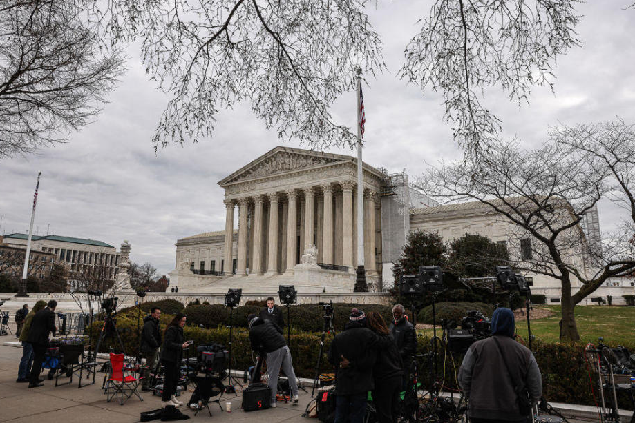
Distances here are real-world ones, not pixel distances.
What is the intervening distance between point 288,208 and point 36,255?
179 feet

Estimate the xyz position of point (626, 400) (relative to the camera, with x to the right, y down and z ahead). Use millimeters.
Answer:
(5381, 3298, 7147)

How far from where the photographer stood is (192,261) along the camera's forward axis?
72.8 metres

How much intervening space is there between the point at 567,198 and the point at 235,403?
40.4ft

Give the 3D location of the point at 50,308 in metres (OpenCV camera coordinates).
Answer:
(-6.31, 2.31, 9.83)

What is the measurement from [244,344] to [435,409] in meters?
6.10

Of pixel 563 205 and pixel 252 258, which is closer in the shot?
pixel 563 205

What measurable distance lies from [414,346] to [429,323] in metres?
13.6

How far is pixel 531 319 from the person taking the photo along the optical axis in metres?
23.0

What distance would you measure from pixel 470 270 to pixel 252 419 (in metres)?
21.6

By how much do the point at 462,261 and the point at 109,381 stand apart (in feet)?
53.9

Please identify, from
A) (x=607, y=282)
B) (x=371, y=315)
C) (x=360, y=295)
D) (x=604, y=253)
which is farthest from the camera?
(x=607, y=282)

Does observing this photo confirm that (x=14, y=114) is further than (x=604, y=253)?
No

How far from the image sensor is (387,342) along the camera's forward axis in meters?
5.18

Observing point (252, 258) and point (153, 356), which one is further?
point (252, 258)

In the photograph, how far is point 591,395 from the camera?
7.41 meters

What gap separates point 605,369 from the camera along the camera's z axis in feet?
19.3

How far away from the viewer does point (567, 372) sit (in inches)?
305

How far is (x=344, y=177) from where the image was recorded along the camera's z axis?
42950 mm

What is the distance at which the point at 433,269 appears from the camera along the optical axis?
23.9 ft

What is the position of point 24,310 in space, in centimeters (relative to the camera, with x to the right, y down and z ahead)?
(-1342, 456, 1902)

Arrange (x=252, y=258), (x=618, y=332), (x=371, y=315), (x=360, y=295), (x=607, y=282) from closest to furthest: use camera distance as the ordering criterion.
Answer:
(x=371, y=315), (x=618, y=332), (x=360, y=295), (x=607, y=282), (x=252, y=258)

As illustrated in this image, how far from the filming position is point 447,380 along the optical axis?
852 centimetres
